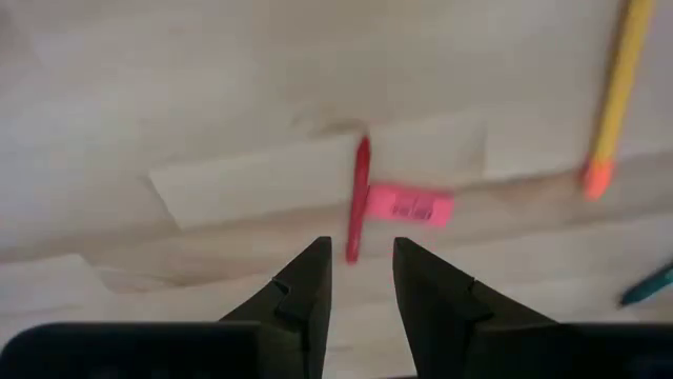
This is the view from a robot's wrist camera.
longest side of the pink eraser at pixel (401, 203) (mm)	50
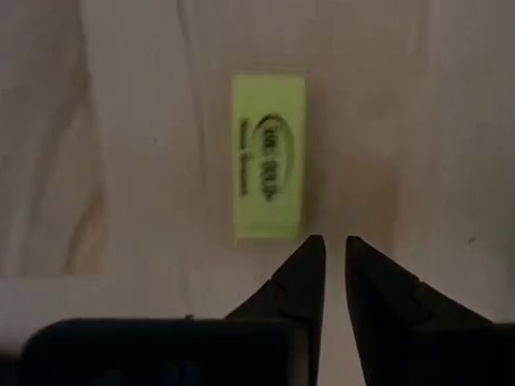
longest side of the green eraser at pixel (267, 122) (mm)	50
